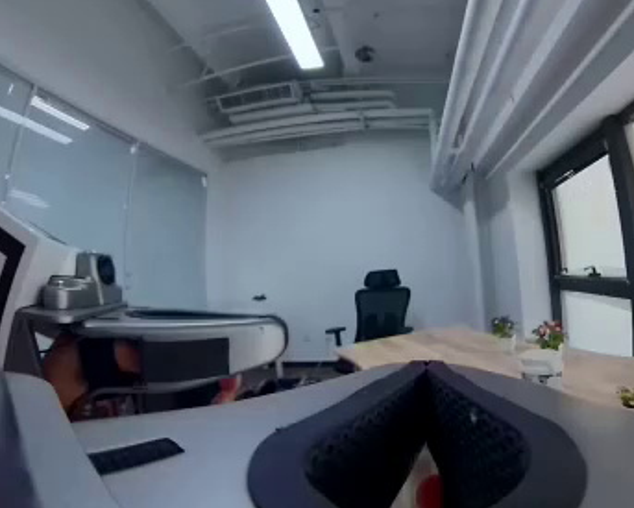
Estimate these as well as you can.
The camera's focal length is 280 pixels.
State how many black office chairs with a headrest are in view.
There is one black office chair with a headrest.

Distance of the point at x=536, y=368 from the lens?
About 1.3 feet.

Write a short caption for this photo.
A wide-angle view of an office room with a wooden table, a black chair and a gripper in the foreground.

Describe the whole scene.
This is a white-walled room with exposed pipes along the ceiling and a bright strip light. A black office chair stands near a wooden table with small potted plants, beside a dark-framed window on the right. Glass panels and grey and white equipment are on the left, and a dark gripper fills the bottom of the view.

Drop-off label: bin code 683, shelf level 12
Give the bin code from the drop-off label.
The bin code is 683.

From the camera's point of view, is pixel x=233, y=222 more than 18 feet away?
Nope.

